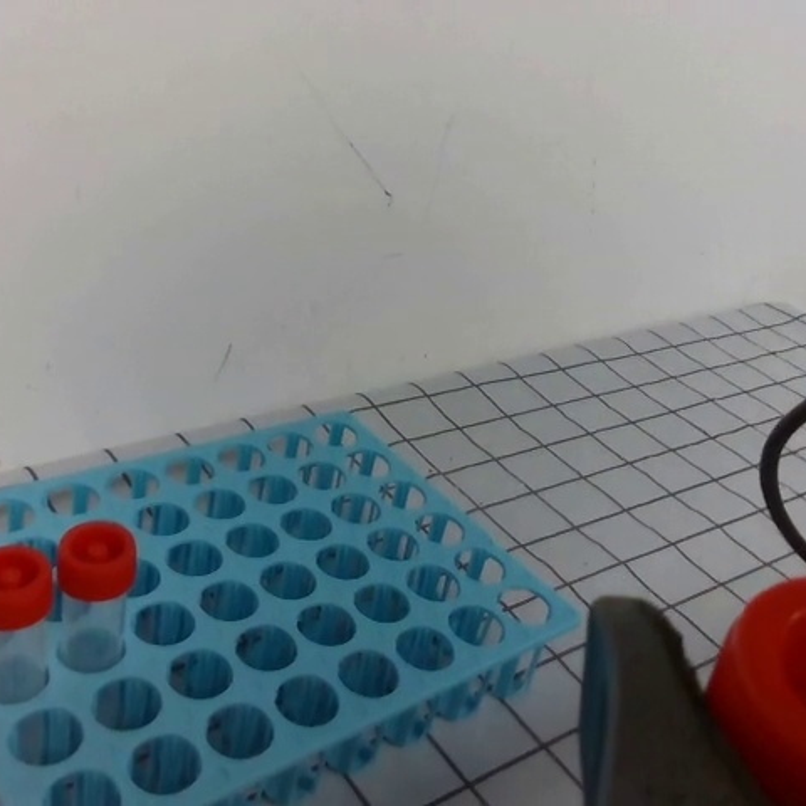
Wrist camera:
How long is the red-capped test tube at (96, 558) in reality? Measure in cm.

6.2 cm.

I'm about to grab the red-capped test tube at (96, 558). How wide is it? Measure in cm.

2.5 cm.

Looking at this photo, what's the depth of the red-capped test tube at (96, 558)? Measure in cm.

42.5 cm.

